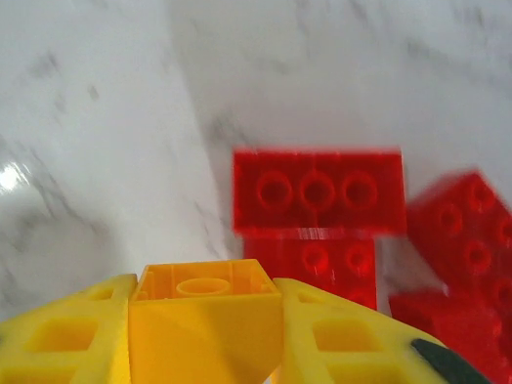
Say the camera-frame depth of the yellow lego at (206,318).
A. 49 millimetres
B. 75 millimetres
B. 75 millimetres

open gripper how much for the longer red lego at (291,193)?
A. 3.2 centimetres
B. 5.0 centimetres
A. 3.2 centimetres

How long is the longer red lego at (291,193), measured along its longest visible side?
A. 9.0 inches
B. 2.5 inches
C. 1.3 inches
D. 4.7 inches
B. 2.5 inches

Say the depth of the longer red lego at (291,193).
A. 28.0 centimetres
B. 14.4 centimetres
B. 14.4 centimetres

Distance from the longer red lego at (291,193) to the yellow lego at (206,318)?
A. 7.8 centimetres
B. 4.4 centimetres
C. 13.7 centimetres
A. 7.8 centimetres

